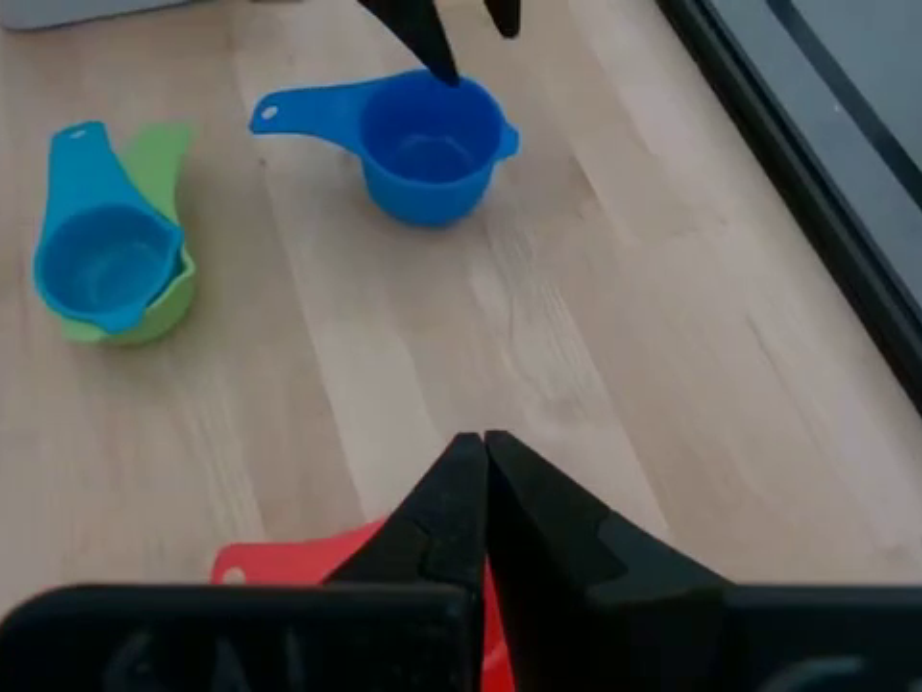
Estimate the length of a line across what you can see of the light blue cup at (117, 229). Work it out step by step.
Real span ≈ 6.9 cm
Opposite edges: (46, 219), (182, 239)
Apparent span = sqrt((182 - 46)^2 + (239 - 219)^2) = 137 px
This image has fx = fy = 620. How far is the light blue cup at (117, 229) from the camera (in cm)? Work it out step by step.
Depth = focal length * real span / apparent span = 620 * 6.9 / 137 = 31.2 cm
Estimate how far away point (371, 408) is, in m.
0.32
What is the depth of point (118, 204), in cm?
30.6
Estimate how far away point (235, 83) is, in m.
0.39
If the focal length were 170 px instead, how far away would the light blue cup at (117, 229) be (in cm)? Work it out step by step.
Depth = focal length * real span / apparent span = 170 * 6.9 / 137 = 8.6 cm
